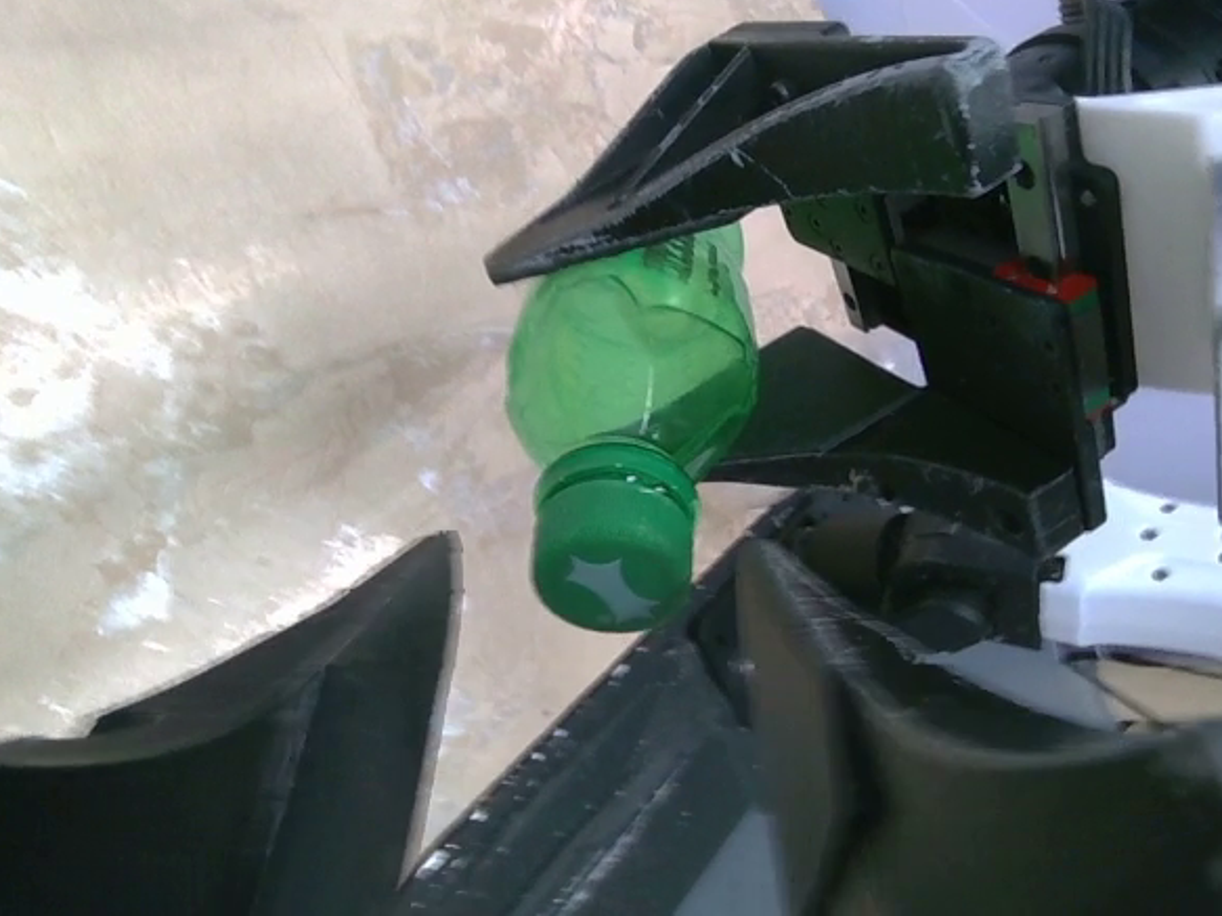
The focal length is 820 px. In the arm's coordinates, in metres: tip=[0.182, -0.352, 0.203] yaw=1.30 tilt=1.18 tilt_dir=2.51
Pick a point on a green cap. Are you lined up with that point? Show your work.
Green cap: pixel (615, 502)
Spot straight below the gripper: (594, 554)
Offset right in the image ≈ -0.001 m
Offset up in the image ≈ 0.009 m
Image right, in the arm's axes = (cos(yaw), sin(yaw)) = (cos(1.30), sin(1.30)) = (0.267, 0.964)
Image up, in the arm's axes = (-sin(yaw), cos(yaw)) = (-0.964, 0.267)
Move = offset right × image right + offset up × image up = -0.001 × (0.267, 0.964) + 0.009 × (-0.964, 0.267) = (-0.009, 0.001) m
New position = tip + move = (0.182, -0.352) + (-0.009, 0.001) = (0.173, -0.351) m
Length of the move = √((-0.009)² + 0.001²) = 0.009 m
Lined up (within 0.02 m)? 0.009 < 0.02, so yes
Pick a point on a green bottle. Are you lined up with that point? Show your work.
Green bottle: pixel (634, 349)
Spot straight below the gripper: (594, 554)
Offset right in the image ≈ 0.014 m
Offset up in the image ≈ 0.043 m
Image right, in the arm's axes = (cos(yaw), sin(yaw)) = (cos(1.30), sin(1.30)) = (0.267, 0.964)
Image up, in the arm's axes = (-sin(yaw), cos(yaw)) = (-0.964, 0.267)
Move = offset right × image right + offset up × image up = 0.014 × (0.267, 0.964) + 0.043 × (-0.964, 0.267) = (-0.038, 0.025) m
New position = tip + move = (0.182, -0.352) + (-0.038, 0.025) = (0.144, -0.327) m
Length of the move = √((-0.038)² + 0.025²) = 0.045 m
Lined up (within 0.02 m)? 0.045 ≥ 0.02, so no
